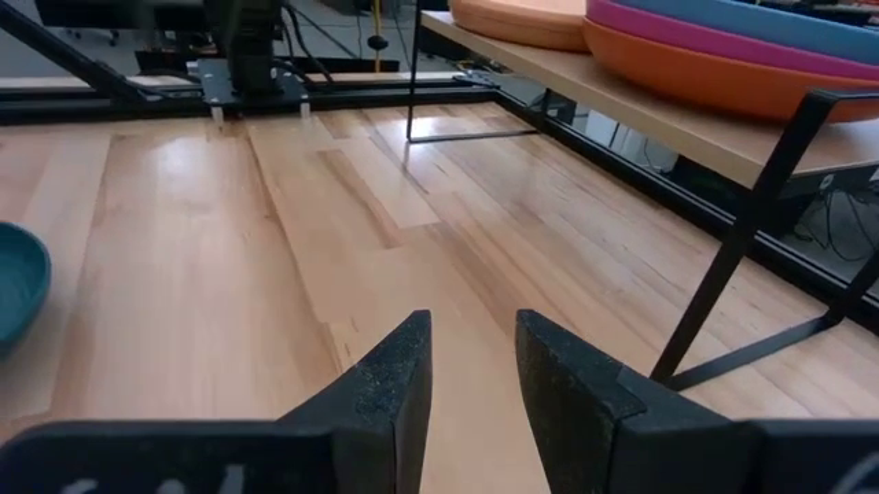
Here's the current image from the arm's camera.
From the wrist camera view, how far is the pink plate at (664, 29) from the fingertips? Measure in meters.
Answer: about 0.208 meters
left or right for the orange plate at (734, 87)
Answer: right
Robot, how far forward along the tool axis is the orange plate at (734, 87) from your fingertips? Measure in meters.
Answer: about 0.153 meters
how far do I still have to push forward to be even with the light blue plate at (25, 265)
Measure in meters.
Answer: about 0.164 meters
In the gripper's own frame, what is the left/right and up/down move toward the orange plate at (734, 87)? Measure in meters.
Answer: 0.146 meters right and 0.054 meters up
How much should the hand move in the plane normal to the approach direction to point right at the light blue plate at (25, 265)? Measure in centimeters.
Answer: 27.3 centimeters left and 5.3 centimeters down
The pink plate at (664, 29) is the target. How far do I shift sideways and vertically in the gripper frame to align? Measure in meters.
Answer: 0.106 meters right and 0.082 meters up
